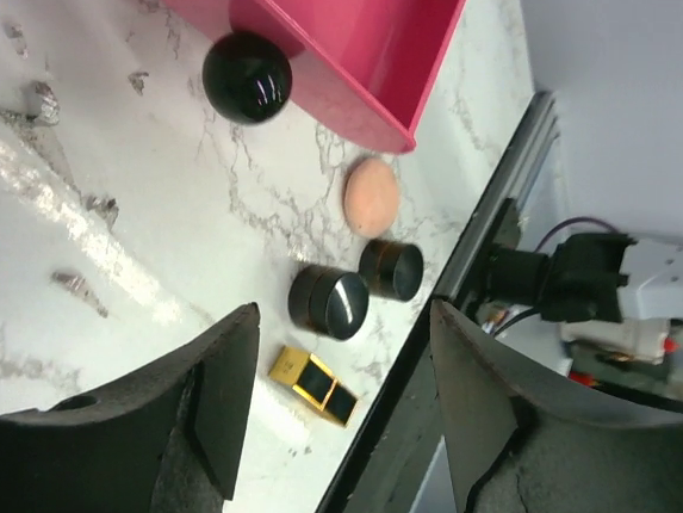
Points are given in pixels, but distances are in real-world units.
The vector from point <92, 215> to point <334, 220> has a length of sixteen centimetres.
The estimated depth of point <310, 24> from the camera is twenty centimetres.
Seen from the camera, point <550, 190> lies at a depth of seventy-one centimetres.
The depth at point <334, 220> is thirty-three centimetres.
